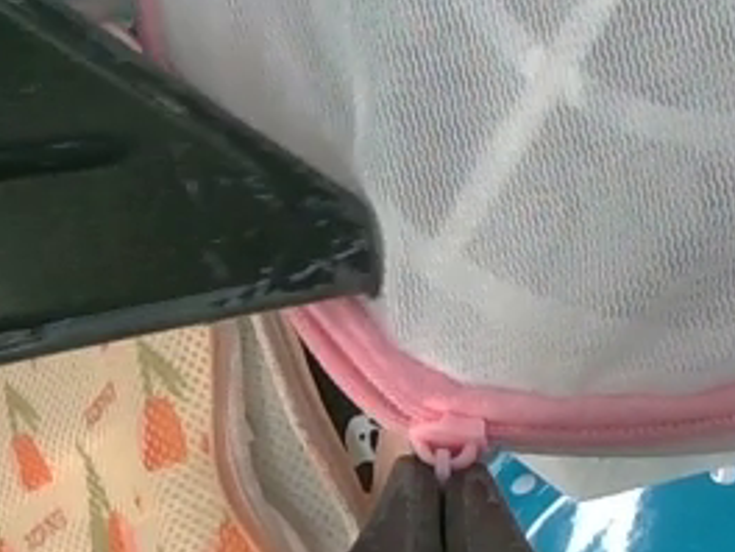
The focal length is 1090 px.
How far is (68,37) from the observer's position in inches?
5.49

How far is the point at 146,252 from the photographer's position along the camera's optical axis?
0.470 ft

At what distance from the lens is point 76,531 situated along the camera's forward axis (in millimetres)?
377

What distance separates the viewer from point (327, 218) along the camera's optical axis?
144mm

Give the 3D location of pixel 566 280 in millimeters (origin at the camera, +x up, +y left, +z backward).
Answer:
(-1, -25, -135)

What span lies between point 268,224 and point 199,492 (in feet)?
0.669

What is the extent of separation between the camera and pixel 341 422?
35.4cm

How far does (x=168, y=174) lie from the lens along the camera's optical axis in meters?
0.143

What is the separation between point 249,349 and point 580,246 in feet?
0.706

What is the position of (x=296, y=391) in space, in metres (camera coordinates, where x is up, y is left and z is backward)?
(-0.036, 0.022, -0.341)

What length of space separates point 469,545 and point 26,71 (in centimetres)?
8.0

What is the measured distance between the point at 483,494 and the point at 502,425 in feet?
0.064

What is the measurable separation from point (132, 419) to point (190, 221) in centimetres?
21.4

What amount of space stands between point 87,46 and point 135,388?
8.61 inches

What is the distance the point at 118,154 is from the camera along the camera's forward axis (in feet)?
0.466

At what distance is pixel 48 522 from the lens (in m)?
0.383

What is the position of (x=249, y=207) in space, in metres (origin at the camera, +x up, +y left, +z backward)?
(0.009, 0.015, -0.145)

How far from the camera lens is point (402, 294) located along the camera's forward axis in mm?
142
